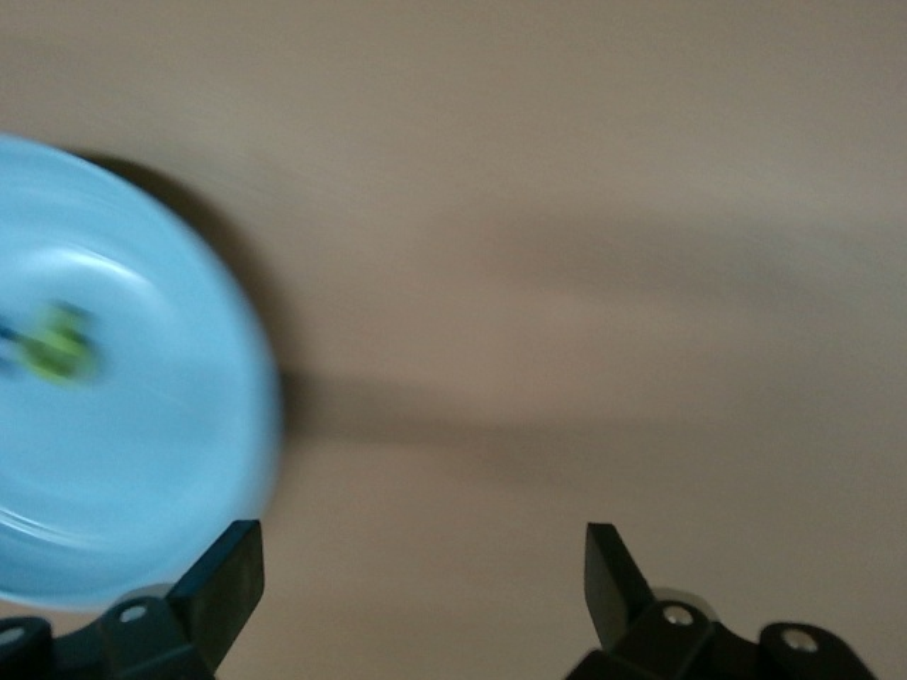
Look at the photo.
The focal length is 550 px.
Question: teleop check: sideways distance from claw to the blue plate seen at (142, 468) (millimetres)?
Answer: Something like 131 mm left.

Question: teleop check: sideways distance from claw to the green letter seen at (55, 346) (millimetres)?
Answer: Something like 160 mm left.

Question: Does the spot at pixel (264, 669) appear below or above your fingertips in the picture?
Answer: In the picture, the spot at pixel (264, 669) is below the fingertips.

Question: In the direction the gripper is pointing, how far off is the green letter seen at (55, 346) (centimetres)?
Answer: 7.1 cm more.

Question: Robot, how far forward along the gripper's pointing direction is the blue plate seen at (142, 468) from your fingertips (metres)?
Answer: Approximately 0.079 m.

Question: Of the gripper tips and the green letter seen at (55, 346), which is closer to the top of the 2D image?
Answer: The green letter seen at (55, 346) is nearer the top of the 2D image than the gripper tips.

